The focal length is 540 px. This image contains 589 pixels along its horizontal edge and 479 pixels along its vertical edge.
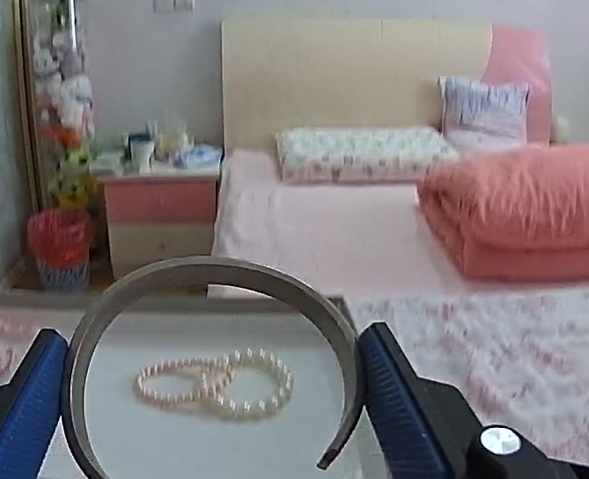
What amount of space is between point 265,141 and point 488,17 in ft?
3.852

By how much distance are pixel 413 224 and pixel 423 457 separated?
1505 mm

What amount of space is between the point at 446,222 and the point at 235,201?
2.195 feet

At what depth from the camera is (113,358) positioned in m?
0.394

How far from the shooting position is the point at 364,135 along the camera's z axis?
212.4cm

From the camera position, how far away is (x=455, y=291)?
46.58 inches

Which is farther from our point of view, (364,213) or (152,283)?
(364,213)

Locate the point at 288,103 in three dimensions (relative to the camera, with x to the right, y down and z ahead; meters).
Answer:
(-0.019, -0.558, 2.196)

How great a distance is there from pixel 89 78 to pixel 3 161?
0.495 m

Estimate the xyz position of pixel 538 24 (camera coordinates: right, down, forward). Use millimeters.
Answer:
(1184, -972, 2240)

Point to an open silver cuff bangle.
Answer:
(217, 274)

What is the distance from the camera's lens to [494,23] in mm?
2188

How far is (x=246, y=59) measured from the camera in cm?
213.2

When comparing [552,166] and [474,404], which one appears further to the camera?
[552,166]

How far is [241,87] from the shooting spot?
85.13 inches

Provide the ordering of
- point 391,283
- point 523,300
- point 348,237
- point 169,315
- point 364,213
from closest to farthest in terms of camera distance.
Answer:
point 169,315 → point 523,300 → point 391,283 → point 348,237 → point 364,213

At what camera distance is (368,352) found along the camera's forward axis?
0.377 feet

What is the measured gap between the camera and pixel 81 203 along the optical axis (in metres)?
2.126
